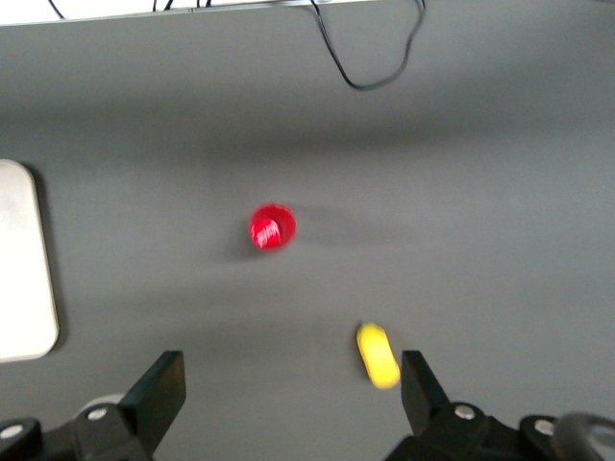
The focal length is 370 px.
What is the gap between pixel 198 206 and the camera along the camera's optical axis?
1.625 feet

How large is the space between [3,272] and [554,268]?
2.497 feet

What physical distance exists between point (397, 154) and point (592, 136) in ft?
0.918

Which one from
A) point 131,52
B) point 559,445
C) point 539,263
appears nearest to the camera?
point 559,445

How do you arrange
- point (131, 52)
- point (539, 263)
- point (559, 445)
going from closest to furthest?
1. point (559, 445)
2. point (131, 52)
3. point (539, 263)

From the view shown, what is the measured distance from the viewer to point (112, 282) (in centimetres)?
49.8

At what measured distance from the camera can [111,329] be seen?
1.649 feet

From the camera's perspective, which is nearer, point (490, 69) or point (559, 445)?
point (559, 445)

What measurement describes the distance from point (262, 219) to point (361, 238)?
18.9cm

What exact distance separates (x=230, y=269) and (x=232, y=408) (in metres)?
0.199

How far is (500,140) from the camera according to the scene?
1.668 ft

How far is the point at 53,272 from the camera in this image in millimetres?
493

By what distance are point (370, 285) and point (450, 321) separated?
0.127 m

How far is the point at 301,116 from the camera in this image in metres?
0.493

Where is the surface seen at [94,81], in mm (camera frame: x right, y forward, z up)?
(-282, 476, 195)

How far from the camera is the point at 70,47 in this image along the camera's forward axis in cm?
47.2

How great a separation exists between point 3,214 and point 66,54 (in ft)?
0.740

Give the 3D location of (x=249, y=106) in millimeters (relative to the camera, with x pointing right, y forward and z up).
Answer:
(-83, 488, 165)

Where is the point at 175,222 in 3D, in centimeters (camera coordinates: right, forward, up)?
(-18.3, 49.5, 1.2)

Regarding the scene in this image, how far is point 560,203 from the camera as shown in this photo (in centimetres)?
52.0

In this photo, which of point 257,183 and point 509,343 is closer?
point 257,183

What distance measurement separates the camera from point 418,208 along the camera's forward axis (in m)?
0.510
